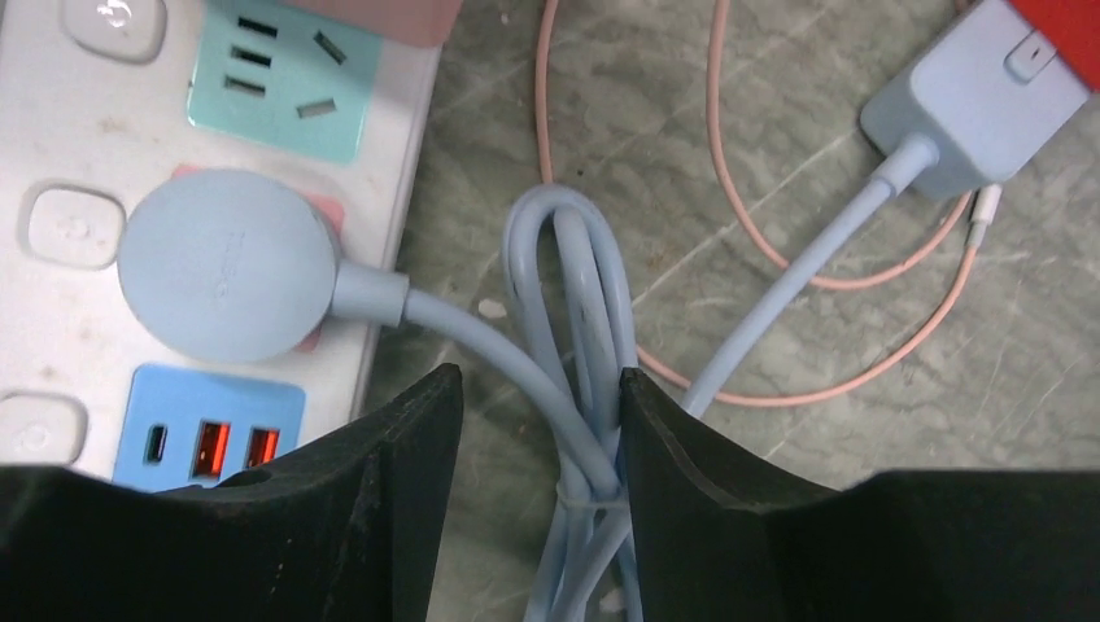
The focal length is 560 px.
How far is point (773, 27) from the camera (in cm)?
18.2
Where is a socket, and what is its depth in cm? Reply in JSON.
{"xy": [288, 64], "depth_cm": 11.8}
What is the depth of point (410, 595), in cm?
9.9
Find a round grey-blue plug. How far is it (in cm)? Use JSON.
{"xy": [227, 249], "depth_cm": 10.3}
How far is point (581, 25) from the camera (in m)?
0.165
